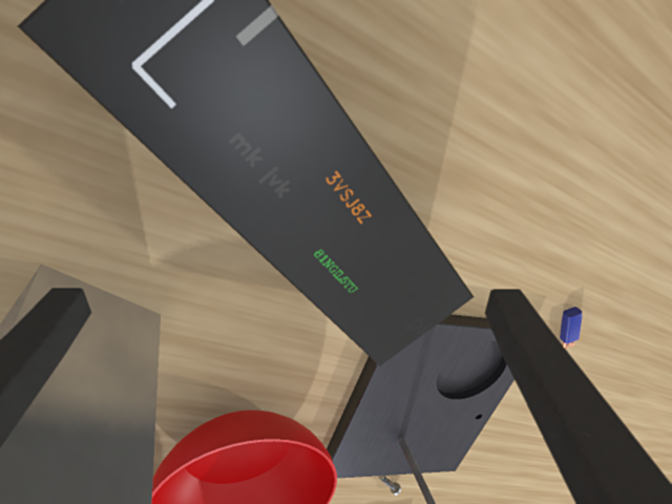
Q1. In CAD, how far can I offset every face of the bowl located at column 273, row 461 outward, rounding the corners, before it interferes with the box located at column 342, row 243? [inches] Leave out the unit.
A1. 2.2

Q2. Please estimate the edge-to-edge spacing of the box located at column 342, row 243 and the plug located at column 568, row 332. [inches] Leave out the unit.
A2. 4.6

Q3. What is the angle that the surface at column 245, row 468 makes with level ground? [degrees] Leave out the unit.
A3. 0

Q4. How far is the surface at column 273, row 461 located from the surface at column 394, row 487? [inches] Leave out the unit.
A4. 4.1

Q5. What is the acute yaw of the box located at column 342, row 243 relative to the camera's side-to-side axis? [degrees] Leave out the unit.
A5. 55

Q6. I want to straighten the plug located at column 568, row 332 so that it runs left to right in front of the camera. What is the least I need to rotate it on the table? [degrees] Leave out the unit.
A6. 78

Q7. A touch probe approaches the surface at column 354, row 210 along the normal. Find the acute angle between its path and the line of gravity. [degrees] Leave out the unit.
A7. 0

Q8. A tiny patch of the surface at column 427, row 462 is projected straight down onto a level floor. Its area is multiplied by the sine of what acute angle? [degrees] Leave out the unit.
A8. 90

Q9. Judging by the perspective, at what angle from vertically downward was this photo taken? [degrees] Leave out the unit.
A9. 35

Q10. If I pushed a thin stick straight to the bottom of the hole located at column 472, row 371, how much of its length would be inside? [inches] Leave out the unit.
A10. 0.2

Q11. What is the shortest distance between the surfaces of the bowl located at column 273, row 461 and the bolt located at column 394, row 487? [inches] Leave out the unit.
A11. 2.7

